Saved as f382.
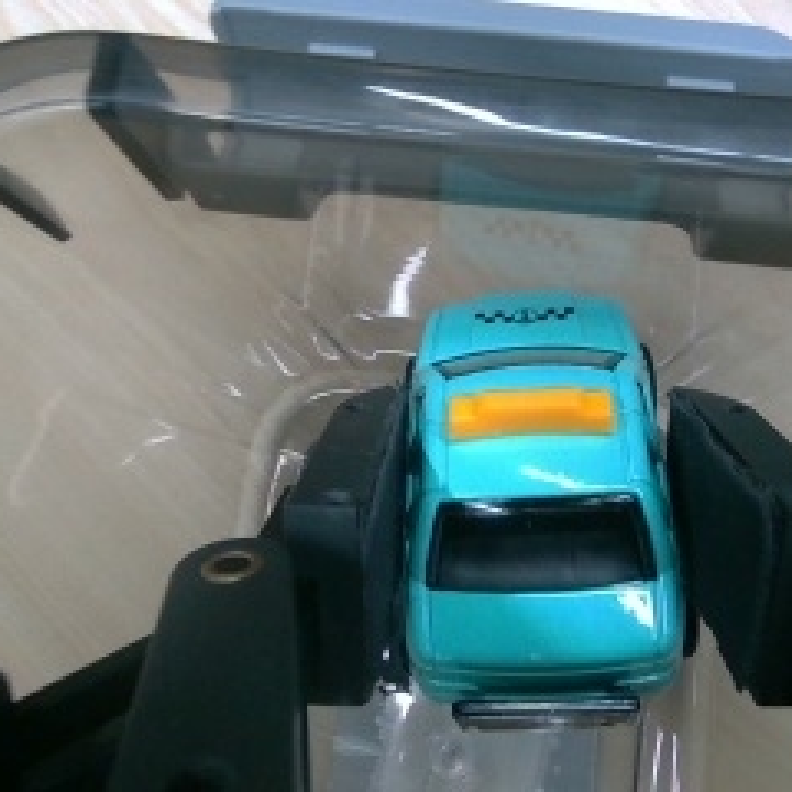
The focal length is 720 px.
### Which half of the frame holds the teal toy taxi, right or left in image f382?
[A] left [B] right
B

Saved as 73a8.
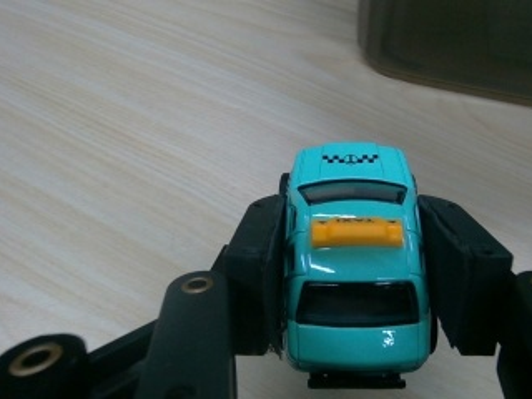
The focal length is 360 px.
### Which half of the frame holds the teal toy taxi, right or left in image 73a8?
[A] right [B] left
A

